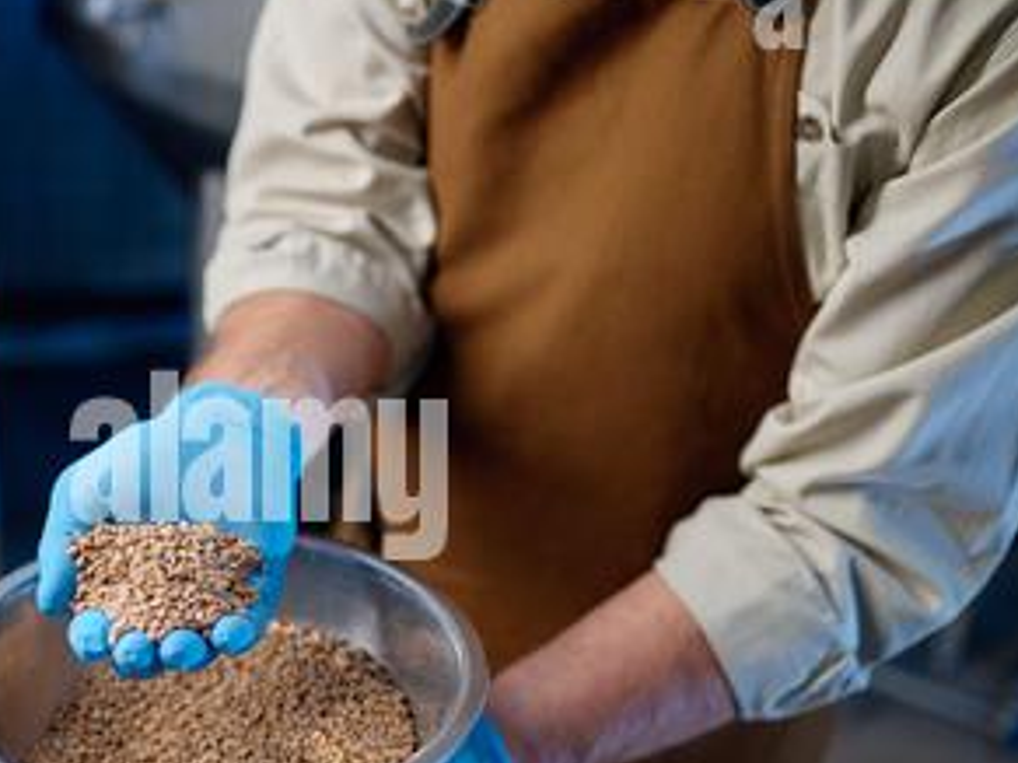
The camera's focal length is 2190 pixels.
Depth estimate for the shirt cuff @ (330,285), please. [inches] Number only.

49.9

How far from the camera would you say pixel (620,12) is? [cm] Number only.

117.6

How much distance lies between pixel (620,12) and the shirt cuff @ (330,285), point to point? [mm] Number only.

224

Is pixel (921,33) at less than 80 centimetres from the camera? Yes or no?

no

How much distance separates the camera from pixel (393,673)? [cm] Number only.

120.0

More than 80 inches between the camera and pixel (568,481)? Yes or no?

no

